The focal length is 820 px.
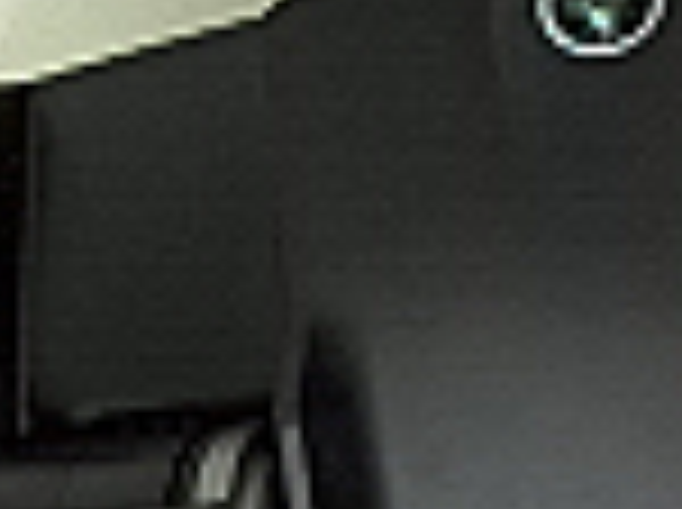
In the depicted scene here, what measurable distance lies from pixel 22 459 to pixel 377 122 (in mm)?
246

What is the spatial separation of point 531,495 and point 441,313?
9.1 centimetres

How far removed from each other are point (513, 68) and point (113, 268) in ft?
0.843

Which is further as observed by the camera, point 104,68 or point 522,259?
point 104,68

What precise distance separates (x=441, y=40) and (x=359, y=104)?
0.170ft

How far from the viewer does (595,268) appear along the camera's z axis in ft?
1.335

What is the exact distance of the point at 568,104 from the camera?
1.362ft

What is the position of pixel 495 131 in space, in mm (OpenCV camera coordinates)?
(74, -61, 420)

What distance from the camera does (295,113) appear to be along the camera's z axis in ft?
1.442

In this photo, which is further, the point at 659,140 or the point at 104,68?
the point at 104,68

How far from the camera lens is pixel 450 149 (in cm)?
42.3

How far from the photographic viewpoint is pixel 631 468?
0.394 meters

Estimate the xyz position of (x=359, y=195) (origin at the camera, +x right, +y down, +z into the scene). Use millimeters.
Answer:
(8, -31, 427)

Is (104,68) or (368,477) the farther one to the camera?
(104,68)

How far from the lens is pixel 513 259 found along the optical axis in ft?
1.353

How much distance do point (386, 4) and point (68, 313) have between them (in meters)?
0.263

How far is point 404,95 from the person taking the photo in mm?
430

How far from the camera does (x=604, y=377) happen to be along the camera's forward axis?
0.401 metres

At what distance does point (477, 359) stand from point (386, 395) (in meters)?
0.046

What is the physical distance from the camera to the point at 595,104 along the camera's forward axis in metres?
0.413

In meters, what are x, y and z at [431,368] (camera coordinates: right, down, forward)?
(0.042, 0.054, 0.410)
